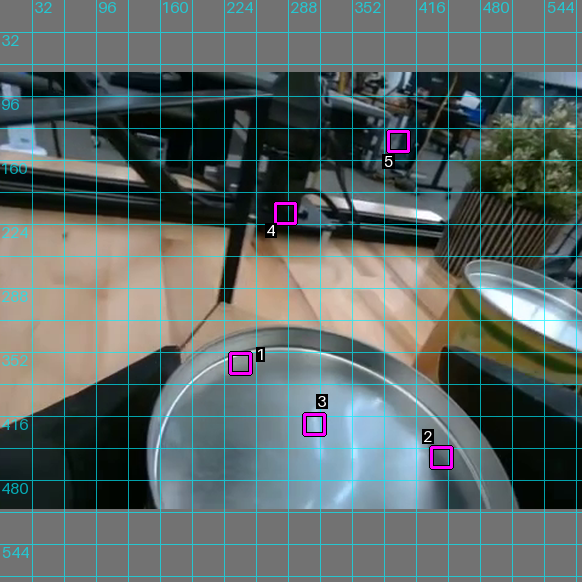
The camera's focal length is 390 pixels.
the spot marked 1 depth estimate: 97 mm
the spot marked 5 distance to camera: 4513 mm
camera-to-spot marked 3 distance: 91 mm
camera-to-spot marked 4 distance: 512 mm
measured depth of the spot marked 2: 88 mm
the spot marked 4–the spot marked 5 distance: 4481 mm
